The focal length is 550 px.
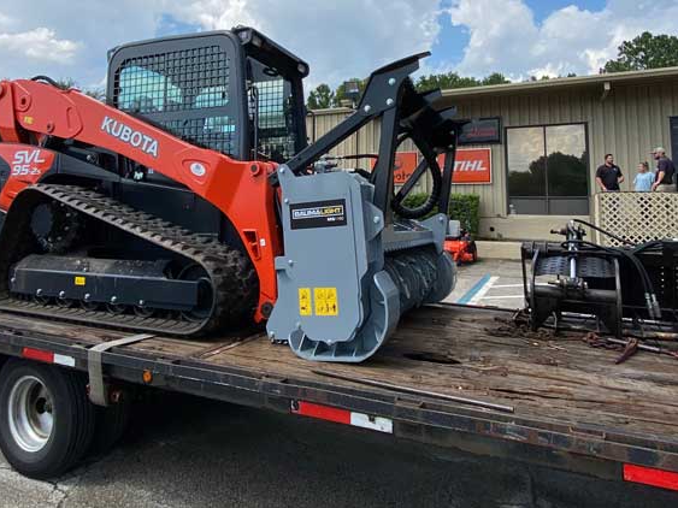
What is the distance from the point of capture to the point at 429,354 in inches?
128

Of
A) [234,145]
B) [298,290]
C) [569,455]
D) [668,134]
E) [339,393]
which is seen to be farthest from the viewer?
[668,134]

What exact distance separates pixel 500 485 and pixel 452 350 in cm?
86

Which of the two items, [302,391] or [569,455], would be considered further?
[302,391]

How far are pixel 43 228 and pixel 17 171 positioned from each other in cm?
75

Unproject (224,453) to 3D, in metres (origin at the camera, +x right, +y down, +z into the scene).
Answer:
(-0.77, 1.35, 3.73)

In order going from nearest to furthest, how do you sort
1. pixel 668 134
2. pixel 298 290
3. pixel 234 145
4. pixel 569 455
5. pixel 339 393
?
pixel 569 455 < pixel 339 393 < pixel 298 290 < pixel 234 145 < pixel 668 134

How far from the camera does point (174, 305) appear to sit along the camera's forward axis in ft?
11.7

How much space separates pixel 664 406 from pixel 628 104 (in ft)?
47.9

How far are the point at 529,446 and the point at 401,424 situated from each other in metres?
0.50

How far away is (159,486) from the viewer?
3.25 m

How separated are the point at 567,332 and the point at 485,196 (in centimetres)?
1279

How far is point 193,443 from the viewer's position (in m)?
3.87

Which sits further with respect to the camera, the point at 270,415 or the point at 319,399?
the point at 270,415

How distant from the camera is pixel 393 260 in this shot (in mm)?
4003

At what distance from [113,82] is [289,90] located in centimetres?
143

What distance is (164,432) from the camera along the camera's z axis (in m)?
4.04

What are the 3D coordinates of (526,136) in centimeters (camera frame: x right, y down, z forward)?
(528, -330, 1573)

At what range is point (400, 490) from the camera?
3254mm

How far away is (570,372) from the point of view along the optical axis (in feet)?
9.24

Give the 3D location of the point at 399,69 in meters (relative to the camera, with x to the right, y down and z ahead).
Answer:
(0.33, -1.02, 3.08)

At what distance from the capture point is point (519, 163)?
1583 cm

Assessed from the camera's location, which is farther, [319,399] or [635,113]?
[635,113]
